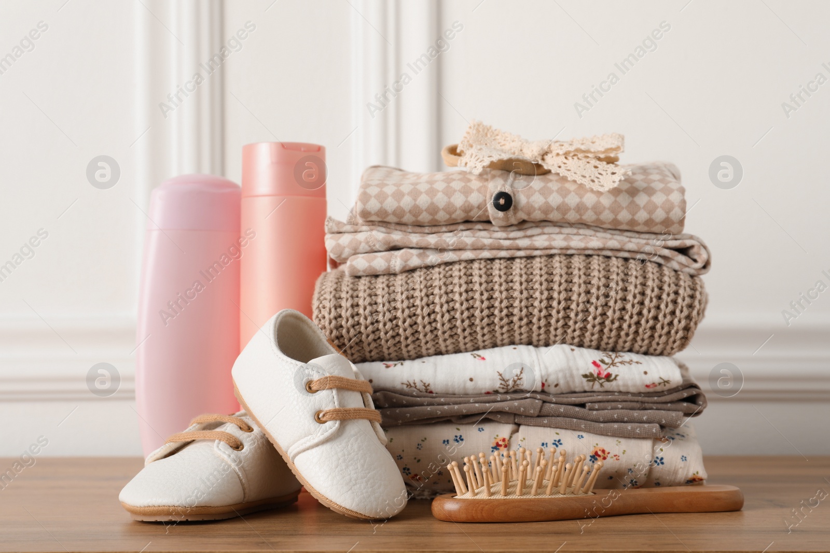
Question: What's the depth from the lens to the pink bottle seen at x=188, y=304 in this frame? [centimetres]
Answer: 51.3cm.

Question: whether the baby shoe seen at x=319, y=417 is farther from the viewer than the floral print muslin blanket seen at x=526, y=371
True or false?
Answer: False.

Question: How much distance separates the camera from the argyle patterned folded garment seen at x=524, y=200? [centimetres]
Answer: 47.1cm.

